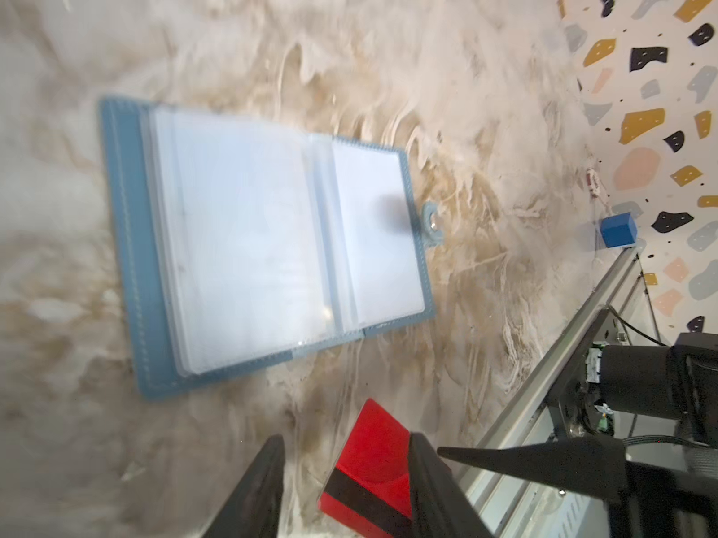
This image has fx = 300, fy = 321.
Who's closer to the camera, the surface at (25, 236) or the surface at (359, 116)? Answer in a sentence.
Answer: Pretty sure it's the surface at (25, 236).
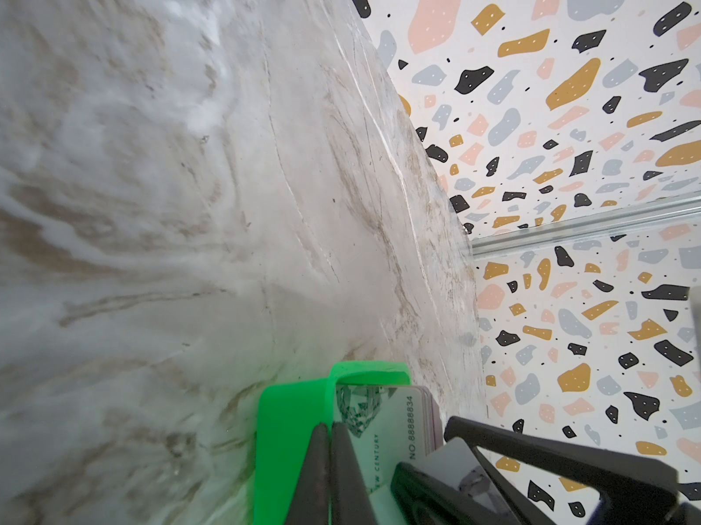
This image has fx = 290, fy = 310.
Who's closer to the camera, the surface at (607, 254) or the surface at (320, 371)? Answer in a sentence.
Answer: Pretty sure it's the surface at (320, 371).
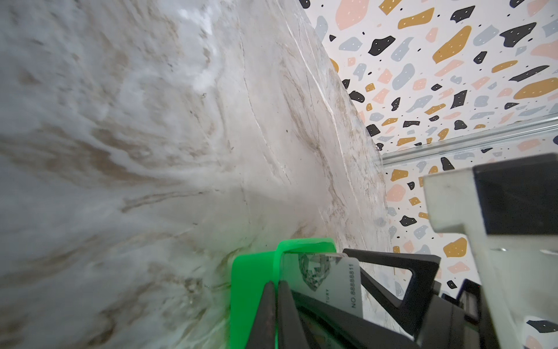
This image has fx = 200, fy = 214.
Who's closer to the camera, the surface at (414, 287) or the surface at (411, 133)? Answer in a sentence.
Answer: Pretty sure it's the surface at (414, 287).
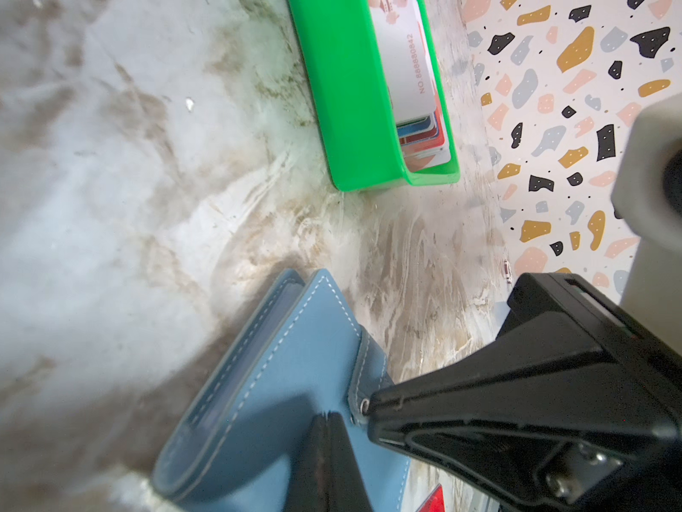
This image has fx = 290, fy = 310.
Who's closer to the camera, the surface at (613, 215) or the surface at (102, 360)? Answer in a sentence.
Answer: Pretty sure it's the surface at (102, 360).
